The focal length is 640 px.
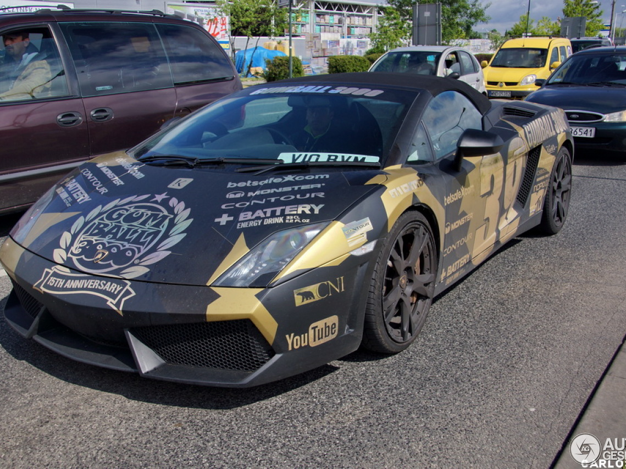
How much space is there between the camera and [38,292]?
9.06 feet

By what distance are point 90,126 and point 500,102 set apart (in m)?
3.48

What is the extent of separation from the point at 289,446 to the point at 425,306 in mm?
1242

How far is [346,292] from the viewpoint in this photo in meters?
2.74

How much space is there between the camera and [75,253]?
282 cm

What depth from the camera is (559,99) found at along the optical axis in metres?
9.12

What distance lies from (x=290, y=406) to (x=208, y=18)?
31934 mm

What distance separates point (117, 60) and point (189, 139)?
257cm

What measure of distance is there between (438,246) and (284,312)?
1.25 meters

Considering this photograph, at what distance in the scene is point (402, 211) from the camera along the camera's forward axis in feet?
10.0

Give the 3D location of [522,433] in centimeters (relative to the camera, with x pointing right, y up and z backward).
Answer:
(85, -81, -260)

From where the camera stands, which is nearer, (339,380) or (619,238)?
(339,380)

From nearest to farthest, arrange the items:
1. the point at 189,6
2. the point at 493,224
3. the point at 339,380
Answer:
the point at 339,380 < the point at 493,224 < the point at 189,6

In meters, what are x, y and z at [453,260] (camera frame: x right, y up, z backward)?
(0.80, -0.15, -3.65)

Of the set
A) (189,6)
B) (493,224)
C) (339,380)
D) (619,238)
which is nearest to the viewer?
(339,380)

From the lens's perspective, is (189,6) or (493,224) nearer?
(493,224)

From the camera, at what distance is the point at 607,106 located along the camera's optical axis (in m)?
8.68

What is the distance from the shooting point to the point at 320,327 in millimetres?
2685

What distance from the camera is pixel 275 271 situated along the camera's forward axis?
8.42ft

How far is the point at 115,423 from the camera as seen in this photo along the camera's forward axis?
2596mm

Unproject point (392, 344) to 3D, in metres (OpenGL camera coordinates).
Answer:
(0.38, -0.53, -3.09)

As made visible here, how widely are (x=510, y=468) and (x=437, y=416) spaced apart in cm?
40

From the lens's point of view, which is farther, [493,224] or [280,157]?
[493,224]
